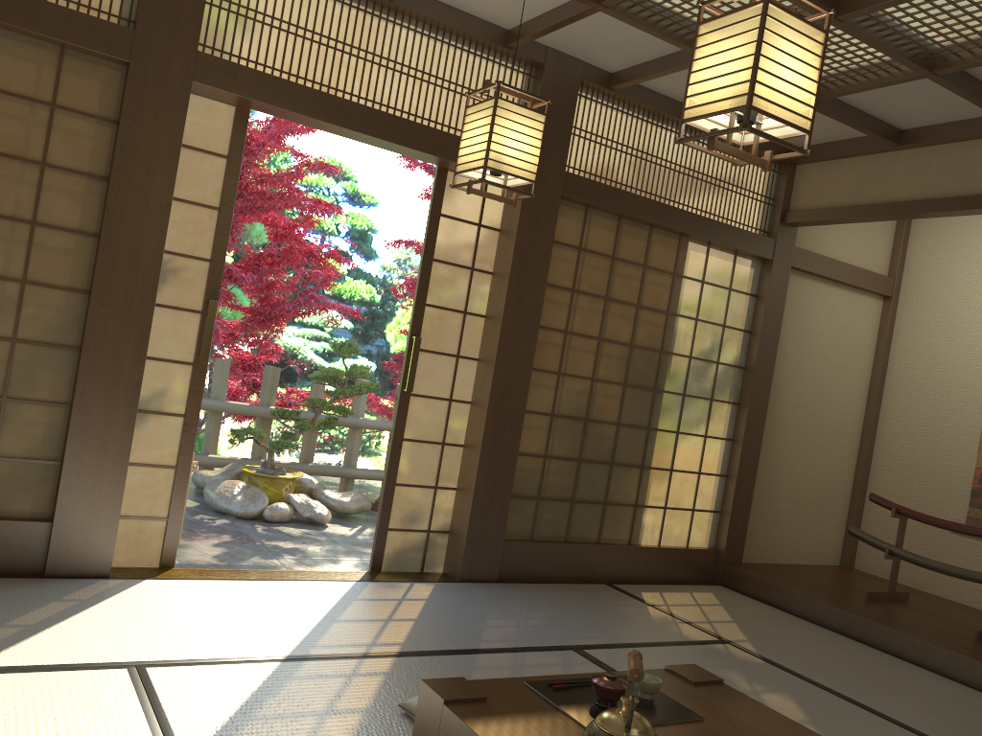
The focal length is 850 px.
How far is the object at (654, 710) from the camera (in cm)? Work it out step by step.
Edges: (529, 688), (703, 718)
Actual span ≈ 48.4 cm
Apparent span = √((703 − 529)² + (718 − 688)²) = 177 px
Distance from the camera = focal length × actual span / apparent span = 850 × 48.4 / 177 = 232.4 cm
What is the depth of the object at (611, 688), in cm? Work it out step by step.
Edges: (592, 685), (627, 685)
Actual span ≈ 9.4 cm
Apparent span = 627 − 592 = 35 px
Distance from the camera = focal length × actual span / apparent span = 850 × 9.4 / 35 = 228.3 cm
